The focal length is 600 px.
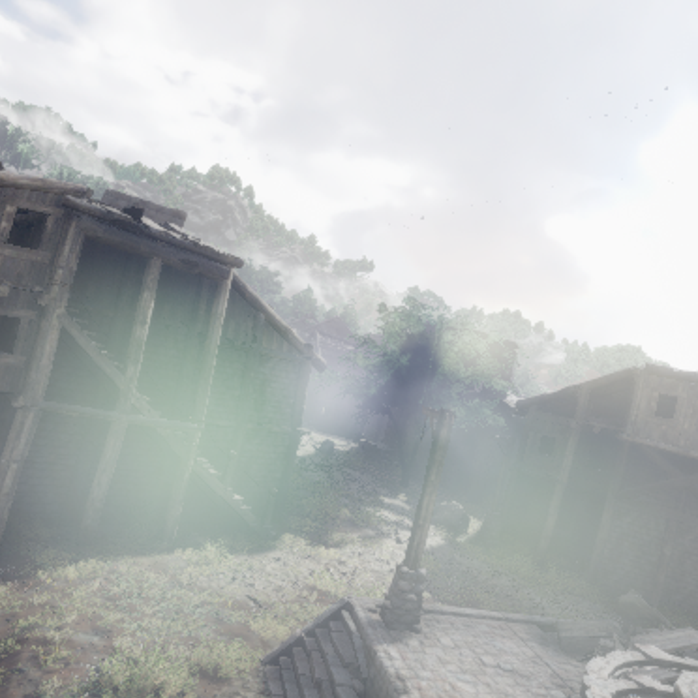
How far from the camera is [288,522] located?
24.1 meters

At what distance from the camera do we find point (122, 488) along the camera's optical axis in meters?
20.9

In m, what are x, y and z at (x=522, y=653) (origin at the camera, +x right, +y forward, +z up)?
(3.84, 12.64, -6.71)

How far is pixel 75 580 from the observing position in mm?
15745

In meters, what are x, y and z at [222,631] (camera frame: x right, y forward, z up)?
(-2.88, 14.32, -6.66)

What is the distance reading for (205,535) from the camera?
68.8 feet

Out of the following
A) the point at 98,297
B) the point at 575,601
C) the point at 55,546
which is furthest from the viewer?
the point at 575,601

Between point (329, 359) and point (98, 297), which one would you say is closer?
point (98, 297)

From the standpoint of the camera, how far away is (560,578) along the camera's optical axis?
23180 mm

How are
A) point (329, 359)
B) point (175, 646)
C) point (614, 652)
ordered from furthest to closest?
point (329, 359) > point (175, 646) > point (614, 652)

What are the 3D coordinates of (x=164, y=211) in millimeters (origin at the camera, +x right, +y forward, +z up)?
(-9904, 34585, 7467)

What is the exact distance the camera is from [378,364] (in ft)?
115

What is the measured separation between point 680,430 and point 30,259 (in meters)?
22.5

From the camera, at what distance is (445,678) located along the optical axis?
35.9 ft

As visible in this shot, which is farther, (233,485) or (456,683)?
(233,485)

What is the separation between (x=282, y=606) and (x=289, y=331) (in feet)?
35.7

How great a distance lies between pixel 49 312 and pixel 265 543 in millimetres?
10303

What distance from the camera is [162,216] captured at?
1361 inches

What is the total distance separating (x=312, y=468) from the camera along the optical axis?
109 feet

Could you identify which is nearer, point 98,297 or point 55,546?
point 55,546

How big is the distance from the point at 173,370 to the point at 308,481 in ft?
32.9

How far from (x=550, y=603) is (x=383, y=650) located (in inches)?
489

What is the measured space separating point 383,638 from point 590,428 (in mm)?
19269
